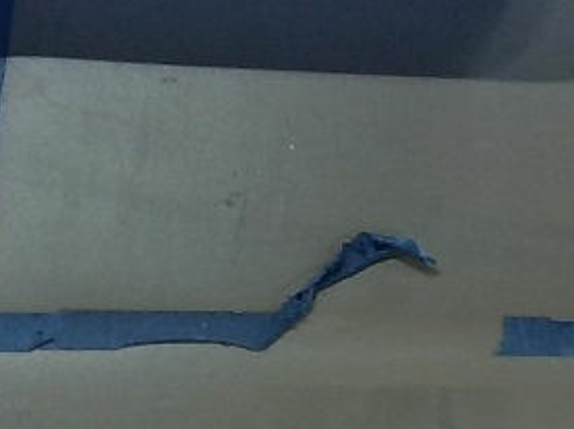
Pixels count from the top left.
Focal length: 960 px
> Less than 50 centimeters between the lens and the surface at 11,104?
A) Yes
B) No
A
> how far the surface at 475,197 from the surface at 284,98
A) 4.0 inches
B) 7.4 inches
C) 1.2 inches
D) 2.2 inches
D
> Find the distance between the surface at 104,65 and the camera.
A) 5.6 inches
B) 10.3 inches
B
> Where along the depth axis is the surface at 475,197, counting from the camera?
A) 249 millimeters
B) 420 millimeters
A
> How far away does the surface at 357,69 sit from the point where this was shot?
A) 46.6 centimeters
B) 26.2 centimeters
B
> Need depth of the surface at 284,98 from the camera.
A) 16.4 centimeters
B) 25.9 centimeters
B
